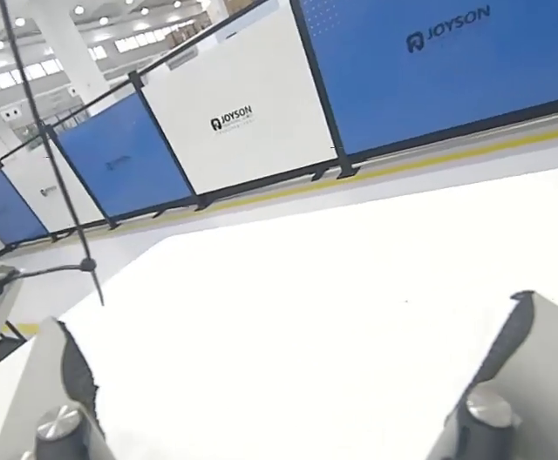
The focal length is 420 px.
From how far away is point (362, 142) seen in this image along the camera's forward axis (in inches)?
99.23

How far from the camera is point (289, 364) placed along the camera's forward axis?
0.995 ft

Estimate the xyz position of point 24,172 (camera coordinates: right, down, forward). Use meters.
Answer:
(-2.563, -0.541, 4.155)

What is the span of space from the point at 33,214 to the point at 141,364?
4792mm

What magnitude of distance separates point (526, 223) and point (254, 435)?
0.971 ft

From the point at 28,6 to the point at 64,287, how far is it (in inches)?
182.68

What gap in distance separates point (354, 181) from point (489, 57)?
85.3cm

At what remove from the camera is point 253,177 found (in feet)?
9.881

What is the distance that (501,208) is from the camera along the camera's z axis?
1.289 ft

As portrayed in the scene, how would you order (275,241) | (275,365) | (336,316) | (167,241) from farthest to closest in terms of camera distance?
(167,241), (275,241), (336,316), (275,365)

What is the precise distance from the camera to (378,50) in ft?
7.386

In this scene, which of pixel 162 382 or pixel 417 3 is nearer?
pixel 162 382

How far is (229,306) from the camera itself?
43.1 cm

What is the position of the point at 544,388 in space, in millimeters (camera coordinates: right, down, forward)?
(56, 34, 77)

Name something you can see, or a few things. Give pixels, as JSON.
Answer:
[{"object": "held zip tie", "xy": [42, 131]}]

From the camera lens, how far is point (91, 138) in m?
3.534

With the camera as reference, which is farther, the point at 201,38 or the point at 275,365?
the point at 201,38

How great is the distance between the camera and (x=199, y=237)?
0.704 metres
